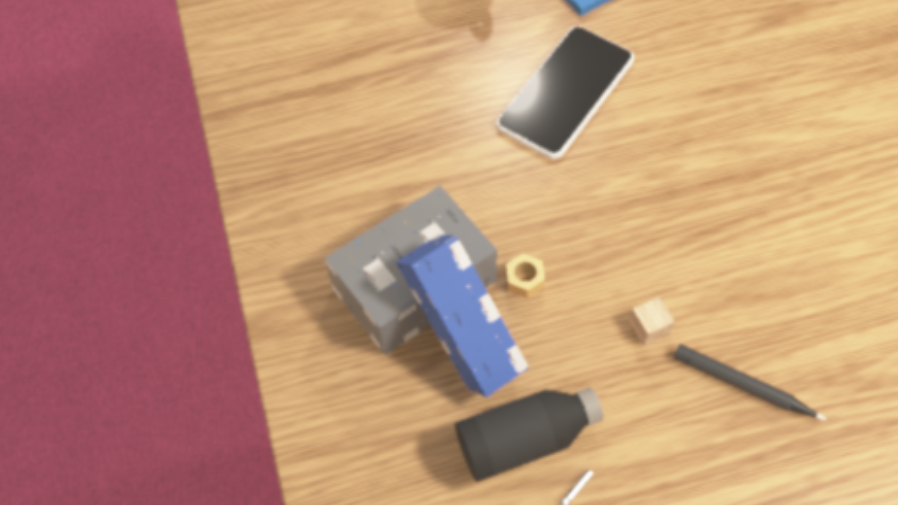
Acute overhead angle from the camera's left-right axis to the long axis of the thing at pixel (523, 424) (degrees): 21
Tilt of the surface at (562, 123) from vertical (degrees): 90
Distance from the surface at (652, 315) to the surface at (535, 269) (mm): 112
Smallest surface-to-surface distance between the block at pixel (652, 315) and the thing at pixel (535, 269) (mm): 82
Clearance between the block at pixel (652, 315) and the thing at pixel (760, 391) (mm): 14
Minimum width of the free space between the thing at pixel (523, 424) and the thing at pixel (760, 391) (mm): 86
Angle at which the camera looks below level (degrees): 60
